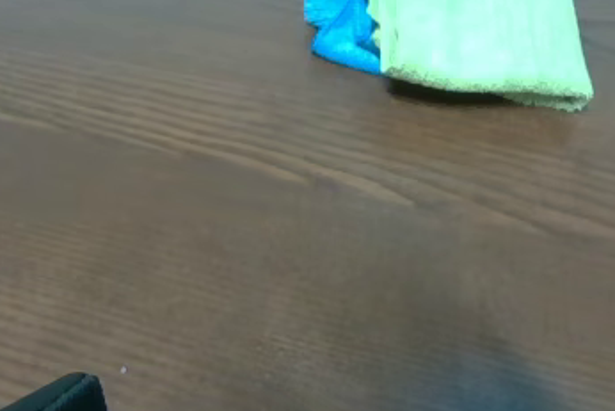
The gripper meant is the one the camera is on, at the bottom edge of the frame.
How far should I advance the hand so its fingertips are level with the green cloth located at (470, 6)?
A. 33.0 cm
B. 47.1 cm
Answer:
A
distance left right from fingers to the blue cloth located at (338, 18)?
Answer:
left by 2.0 cm
Forward gap along the approach axis between gripper tips and the blue cloth located at (338, 18)?
A. 24.8 cm
B. 36.1 cm
Answer:
B
If I want the fingers aimed exactly at the green cloth located at (470, 6), how do I shift them without going forward?
A. left by 6.9 cm / up by 1.9 cm
B. right by 6.9 cm / up by 1.9 cm
Answer:
B
Give the vertical distance between the gripper's pointing direction and the blue cloth located at (338, 18) in the hand-mounted camera view.
Answer:
up by 0.6 cm
